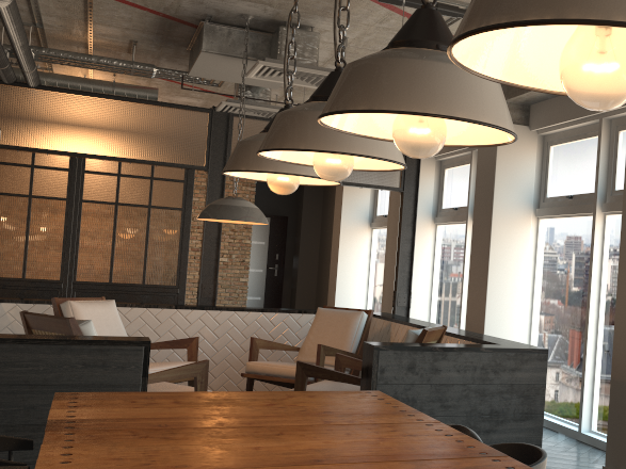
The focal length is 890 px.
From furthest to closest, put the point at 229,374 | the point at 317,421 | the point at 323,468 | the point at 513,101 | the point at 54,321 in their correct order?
1. the point at 229,374
2. the point at 513,101
3. the point at 54,321
4. the point at 317,421
5. the point at 323,468

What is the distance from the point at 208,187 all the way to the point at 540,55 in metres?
8.37

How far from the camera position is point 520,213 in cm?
797

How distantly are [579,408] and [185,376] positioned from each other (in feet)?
10.2

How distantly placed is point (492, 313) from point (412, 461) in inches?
223

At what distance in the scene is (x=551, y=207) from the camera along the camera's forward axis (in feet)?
25.6

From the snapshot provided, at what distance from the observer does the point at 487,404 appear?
5.54m

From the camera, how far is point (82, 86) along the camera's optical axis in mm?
9907

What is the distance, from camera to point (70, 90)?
917 centimetres

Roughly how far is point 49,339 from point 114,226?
17.4 feet

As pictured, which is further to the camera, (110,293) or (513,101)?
(110,293)

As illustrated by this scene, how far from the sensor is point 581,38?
0.98 m

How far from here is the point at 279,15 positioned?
6.98 m

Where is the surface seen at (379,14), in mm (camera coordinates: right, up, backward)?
(471, 1581, -6562)

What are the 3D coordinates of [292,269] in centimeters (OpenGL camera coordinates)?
(-31, -64, -1708)

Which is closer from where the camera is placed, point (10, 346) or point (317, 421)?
point (317, 421)

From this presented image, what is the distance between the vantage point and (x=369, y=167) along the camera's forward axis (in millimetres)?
2452

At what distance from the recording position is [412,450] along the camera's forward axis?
2.52 metres

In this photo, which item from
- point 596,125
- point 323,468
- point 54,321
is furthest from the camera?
point 596,125

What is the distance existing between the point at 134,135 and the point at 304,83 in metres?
2.42

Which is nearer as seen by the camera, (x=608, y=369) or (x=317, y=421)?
(x=317, y=421)

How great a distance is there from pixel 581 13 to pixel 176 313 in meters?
7.94

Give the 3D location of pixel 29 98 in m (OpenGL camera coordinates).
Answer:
(-2.42, 1.21, -9.14)
